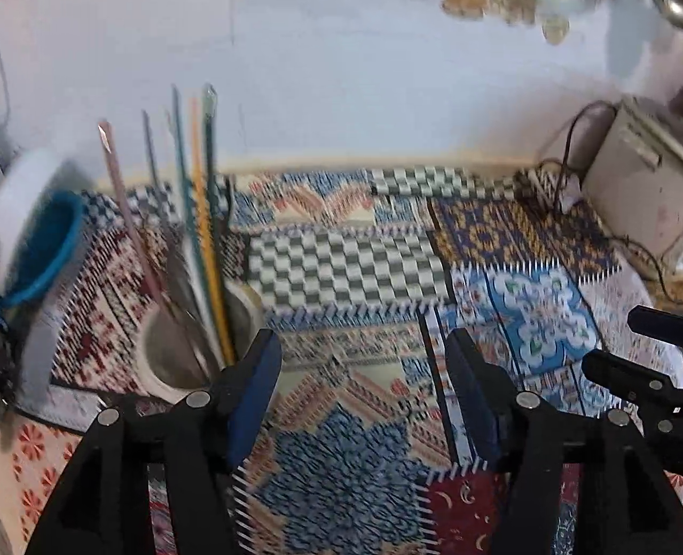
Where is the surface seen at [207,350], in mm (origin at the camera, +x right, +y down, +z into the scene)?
(-98, 54, 223)

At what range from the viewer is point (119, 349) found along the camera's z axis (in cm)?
27.0

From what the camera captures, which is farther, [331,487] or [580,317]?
[580,317]

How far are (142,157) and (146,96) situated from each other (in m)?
0.087

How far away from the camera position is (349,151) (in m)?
0.394

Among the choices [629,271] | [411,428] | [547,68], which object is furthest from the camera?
[629,271]

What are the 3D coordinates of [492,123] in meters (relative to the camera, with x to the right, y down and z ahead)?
(0.203, -0.207, 0.375)

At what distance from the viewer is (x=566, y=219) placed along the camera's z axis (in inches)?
15.26

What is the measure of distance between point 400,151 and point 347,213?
0.114 m

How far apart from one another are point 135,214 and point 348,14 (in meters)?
0.352

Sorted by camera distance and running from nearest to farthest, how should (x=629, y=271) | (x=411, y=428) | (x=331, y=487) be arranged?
(x=331, y=487), (x=411, y=428), (x=629, y=271)

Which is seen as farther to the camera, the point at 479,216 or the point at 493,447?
the point at 479,216

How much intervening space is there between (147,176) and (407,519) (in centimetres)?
47.1

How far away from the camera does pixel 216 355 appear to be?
0.737 ft

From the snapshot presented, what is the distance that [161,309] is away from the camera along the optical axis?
0.659ft

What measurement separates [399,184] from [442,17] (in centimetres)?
21.6

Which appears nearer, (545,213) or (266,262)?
(266,262)

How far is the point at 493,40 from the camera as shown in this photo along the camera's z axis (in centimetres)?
27.7

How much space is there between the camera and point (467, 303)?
0.322 m

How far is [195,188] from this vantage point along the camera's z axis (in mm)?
191

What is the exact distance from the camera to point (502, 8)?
0.241 meters

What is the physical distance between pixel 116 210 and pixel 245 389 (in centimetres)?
40.9

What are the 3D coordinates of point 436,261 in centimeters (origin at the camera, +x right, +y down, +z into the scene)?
(10.2, -1.7, 34.3)
